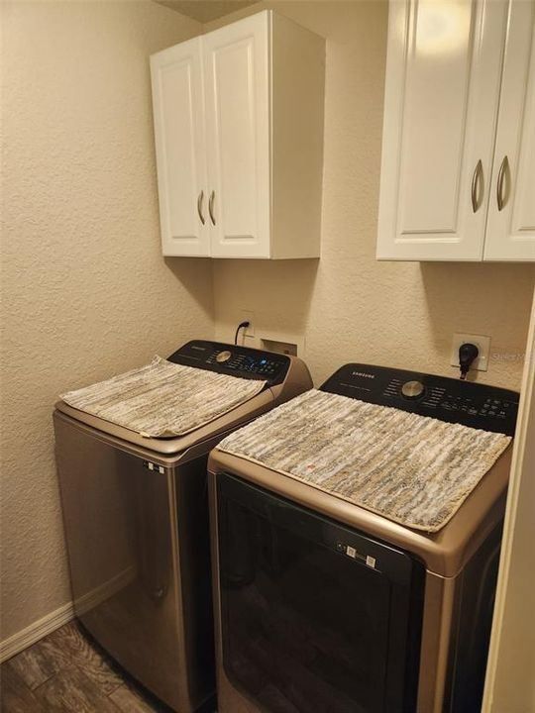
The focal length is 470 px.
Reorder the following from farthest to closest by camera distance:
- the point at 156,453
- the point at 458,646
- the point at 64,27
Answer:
1. the point at 64,27
2. the point at 156,453
3. the point at 458,646

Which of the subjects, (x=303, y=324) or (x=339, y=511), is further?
(x=303, y=324)

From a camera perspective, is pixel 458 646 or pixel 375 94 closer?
pixel 458 646

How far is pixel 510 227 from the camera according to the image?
3.60 ft

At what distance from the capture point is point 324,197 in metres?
1.70

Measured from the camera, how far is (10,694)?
1533mm

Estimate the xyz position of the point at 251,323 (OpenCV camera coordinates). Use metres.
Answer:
(-0.07, -0.14, 2.05)

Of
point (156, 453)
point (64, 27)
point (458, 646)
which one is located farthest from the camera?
point (64, 27)

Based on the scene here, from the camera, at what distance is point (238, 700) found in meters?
1.31

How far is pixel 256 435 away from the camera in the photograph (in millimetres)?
1248

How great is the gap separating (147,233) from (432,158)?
1.13 m

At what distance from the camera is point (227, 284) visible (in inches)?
83.5

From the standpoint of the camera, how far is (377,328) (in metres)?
1.66

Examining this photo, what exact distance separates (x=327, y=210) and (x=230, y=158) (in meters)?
0.39

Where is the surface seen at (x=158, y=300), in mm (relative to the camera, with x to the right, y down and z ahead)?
(-452, -231, 1952)

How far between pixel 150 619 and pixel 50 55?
1764 mm

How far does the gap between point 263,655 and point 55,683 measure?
83 cm

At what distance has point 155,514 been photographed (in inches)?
50.3

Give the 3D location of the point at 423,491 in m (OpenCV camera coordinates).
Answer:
(0.32, 0.28, 0.97)

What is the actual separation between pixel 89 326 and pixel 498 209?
137 cm

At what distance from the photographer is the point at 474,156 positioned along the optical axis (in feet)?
3.67

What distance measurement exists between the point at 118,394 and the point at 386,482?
956 mm

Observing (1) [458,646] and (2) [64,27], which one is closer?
(1) [458,646]
